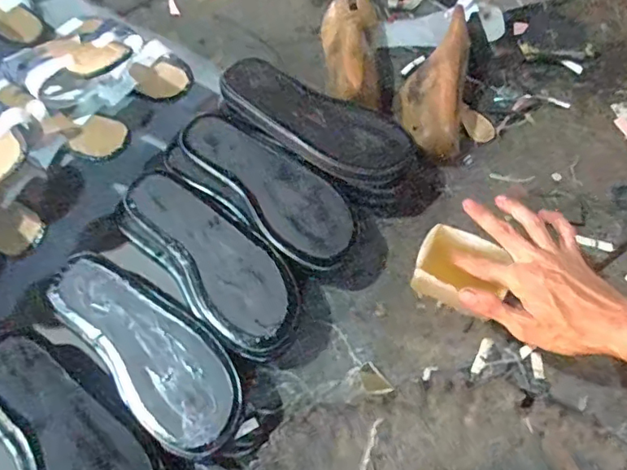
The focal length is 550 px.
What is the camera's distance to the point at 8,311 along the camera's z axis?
0.588 meters

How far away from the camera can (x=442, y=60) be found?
2.247 feet

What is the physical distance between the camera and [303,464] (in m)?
0.519

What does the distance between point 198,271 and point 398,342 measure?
0.747ft

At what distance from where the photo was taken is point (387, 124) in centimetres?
64.2

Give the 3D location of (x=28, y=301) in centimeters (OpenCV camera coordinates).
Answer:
(-30.0, 7.0, 59.2)

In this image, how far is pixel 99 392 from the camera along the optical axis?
53.0 cm

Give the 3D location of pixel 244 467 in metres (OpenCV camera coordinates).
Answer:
(-0.065, 0.221, 0.524)

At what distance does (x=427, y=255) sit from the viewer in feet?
1.934

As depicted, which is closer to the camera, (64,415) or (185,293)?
(64,415)

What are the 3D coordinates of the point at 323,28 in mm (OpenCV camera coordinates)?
(14, -288, 760)

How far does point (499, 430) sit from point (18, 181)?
563 millimetres

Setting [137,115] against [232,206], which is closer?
[232,206]

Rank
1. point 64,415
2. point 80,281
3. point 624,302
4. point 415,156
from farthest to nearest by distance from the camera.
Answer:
point 415,156 → point 80,281 → point 64,415 → point 624,302

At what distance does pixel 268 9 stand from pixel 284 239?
1.244 feet

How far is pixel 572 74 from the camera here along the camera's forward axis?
737mm

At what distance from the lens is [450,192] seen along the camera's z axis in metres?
0.664

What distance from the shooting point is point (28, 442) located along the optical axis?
1.610ft

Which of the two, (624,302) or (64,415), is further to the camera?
(64,415)

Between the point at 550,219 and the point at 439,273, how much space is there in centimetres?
12.6

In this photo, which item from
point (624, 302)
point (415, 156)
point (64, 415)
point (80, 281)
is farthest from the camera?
point (415, 156)

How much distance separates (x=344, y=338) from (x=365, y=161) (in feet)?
0.663

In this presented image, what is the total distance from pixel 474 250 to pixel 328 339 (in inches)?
7.14
